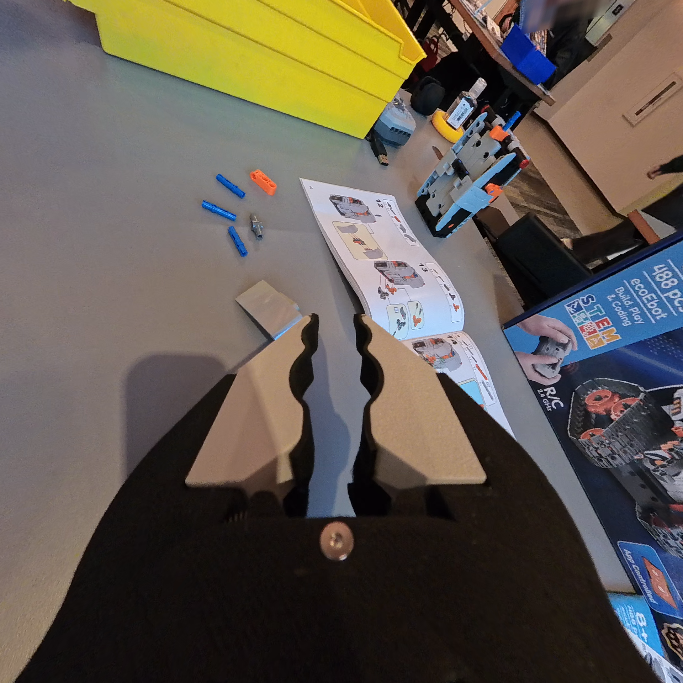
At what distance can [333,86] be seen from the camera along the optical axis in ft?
0.984

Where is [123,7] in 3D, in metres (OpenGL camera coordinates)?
(-0.157, 0.240, -0.206)

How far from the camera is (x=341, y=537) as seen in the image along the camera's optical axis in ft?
0.171

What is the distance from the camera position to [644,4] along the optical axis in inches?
177.91

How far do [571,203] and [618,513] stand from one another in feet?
17.845

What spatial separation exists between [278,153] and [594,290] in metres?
0.323

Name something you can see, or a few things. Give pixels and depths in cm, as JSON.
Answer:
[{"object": "grey connector", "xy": [256, 225], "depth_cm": 21.8}, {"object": "grey table", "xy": [111, 221], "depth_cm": 17.4}, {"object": "small orange beam", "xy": [263, 181], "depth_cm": 24.3}, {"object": "flat grey panel", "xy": [268, 306], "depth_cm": 18.7}, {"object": "partly built model", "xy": [469, 177], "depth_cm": 29.9}, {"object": "yellow bin", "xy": [240, 66], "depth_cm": 26.0}]

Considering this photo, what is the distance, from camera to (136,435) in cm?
13.7

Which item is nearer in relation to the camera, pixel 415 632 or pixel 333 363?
pixel 415 632

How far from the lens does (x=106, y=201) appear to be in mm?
178

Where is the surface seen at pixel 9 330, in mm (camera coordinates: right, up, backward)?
(-152, 5, -131)

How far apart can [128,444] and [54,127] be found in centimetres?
20.7

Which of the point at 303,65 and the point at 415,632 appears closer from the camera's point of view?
the point at 415,632

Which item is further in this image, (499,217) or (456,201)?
(499,217)

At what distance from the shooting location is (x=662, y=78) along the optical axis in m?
4.628

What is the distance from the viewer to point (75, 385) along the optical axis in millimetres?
134

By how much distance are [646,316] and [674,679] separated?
0.944 ft

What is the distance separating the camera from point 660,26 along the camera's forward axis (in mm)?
4592
